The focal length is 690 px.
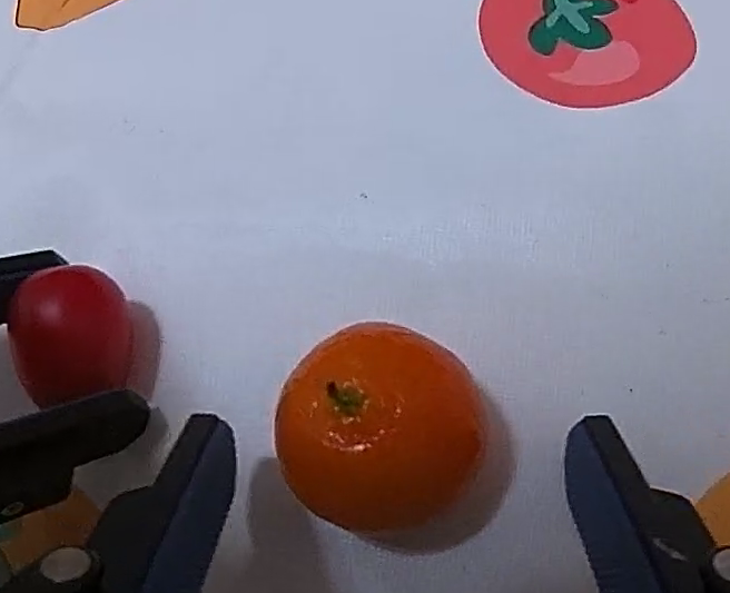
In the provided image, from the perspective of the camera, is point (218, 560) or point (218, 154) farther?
point (218, 154)

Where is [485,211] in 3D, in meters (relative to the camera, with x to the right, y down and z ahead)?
(0.027, -0.019, 0.150)

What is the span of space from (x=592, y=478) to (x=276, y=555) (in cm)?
6.5

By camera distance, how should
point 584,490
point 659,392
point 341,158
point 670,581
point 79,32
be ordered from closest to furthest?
1. point 670,581
2. point 584,490
3. point 659,392
4. point 341,158
5. point 79,32

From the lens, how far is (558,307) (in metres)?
0.137

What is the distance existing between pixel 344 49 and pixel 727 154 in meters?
0.106

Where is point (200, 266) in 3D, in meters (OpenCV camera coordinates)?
(-0.040, -0.007, 0.162)

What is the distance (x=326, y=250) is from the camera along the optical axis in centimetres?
15.6

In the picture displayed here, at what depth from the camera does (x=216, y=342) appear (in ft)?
0.501

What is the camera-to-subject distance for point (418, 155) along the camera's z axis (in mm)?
161

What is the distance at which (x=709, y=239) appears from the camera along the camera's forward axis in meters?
0.134

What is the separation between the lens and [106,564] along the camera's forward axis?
0.256ft

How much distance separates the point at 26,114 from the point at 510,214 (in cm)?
16.6

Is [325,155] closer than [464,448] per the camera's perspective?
No

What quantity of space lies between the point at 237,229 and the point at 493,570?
98 millimetres

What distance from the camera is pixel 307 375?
0.114m

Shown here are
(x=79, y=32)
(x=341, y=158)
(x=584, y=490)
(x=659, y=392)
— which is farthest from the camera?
(x=79, y=32)

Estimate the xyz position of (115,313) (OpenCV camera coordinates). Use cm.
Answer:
(-5.6, 0.4, 14.6)

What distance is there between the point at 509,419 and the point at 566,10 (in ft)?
0.371

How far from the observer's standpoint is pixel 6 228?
0.611 ft

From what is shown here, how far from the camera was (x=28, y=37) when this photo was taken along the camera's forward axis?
0.750 ft

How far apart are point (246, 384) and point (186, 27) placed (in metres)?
0.125
